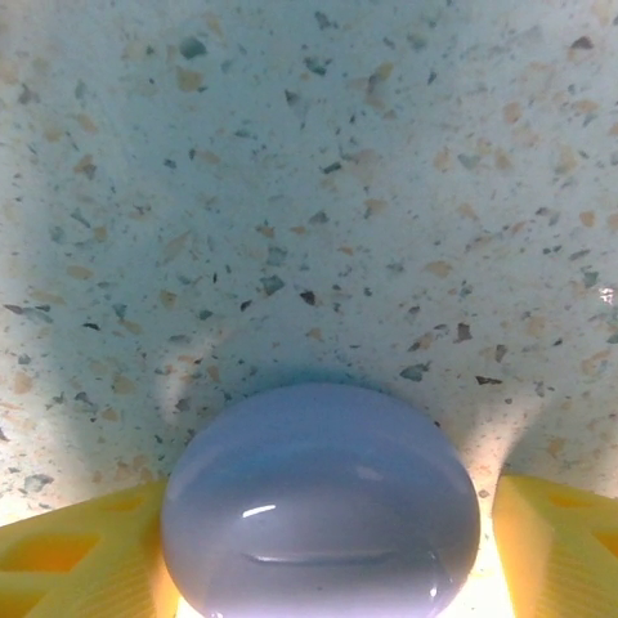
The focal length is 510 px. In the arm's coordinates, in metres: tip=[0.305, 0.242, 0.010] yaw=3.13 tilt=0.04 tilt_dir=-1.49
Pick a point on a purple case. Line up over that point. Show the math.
Purple case: pixel (321, 504)
Where the gripper would land: (341, 501)
Gap right in the image ≈ -0.002 m
Gap up in the image ≈ 0.019 m
Image right, in the arm's axes = (cos(yaw), sin(yaw)) = (cos(3.13), sin(3.13)) = (-1.000, 0.012)
Image up, in the arm's axes = (-sin(yaw), cos(yaw)) = (-0.012, -1.000)
Move = gap right × image right + gap up × image up = -0.002 × (-1.000, 0.012) + 0.019 × (-0.012, -1.000) = (0.002, -0.019) m
New position = tip + move = (0.305, 0.242) + (0.002, -0.019) = (0.307, 0.223) m
Distance to move = √(0.002² + (-0.019)²) = 0.019 m
Already lined up (within 0.02 m)? 0.019 < 0.02, so yes
